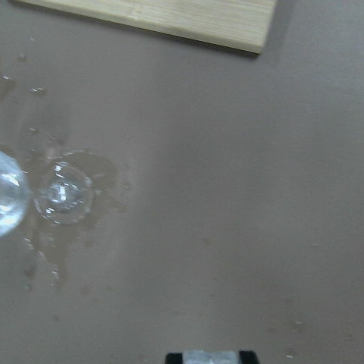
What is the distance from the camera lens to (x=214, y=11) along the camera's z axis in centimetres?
37.2

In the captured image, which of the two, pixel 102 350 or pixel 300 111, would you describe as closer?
pixel 300 111

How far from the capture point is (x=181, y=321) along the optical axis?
1.240 ft

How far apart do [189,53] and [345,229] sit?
25.0cm

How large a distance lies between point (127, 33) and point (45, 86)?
119 mm

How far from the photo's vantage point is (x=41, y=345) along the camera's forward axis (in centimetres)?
40.8

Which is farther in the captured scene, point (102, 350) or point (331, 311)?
point (102, 350)

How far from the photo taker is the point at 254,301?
1.196 ft

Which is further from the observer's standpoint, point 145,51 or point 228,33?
point 145,51

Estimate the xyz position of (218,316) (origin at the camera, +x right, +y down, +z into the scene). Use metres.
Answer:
(0.038, 0.141, 0.371)

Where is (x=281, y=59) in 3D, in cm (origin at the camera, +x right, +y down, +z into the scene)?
(10.6, -13.0, 37.2)

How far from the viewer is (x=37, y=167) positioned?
1.381 ft

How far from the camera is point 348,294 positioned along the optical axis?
348mm

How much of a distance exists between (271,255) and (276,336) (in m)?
0.08

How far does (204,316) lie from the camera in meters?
0.37

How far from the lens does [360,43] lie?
0.36 meters

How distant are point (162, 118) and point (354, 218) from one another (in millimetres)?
227
